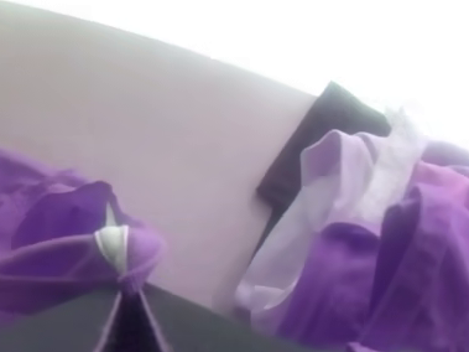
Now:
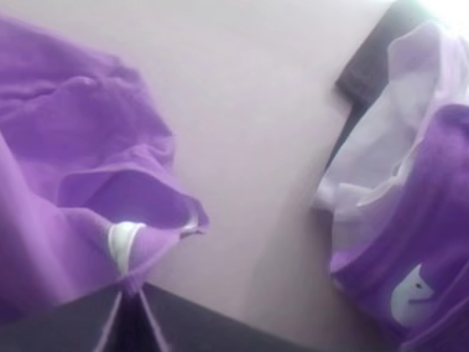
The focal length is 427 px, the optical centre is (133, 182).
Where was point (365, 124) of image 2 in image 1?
[279, 230]
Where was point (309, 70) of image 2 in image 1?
[232, 180]
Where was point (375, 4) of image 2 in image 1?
[299, 104]
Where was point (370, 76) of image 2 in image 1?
[290, 179]
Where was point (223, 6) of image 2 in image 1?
[153, 127]
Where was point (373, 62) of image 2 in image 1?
[291, 165]
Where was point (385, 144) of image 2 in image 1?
[295, 247]
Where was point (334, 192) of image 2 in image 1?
[250, 294]
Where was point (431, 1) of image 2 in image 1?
[356, 89]
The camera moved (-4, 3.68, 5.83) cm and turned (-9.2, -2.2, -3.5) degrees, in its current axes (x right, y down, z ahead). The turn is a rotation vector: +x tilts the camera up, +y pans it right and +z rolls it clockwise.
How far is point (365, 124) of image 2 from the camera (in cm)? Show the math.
Same point in image 1: (279, 230)
Lens distortion: too large to triangulate
Depth ≈ 29.1 cm
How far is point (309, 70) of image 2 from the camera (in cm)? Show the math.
Same point in image 1: (232, 180)
Lens distortion: too large to triangulate
Depth ≈ 33.8 cm
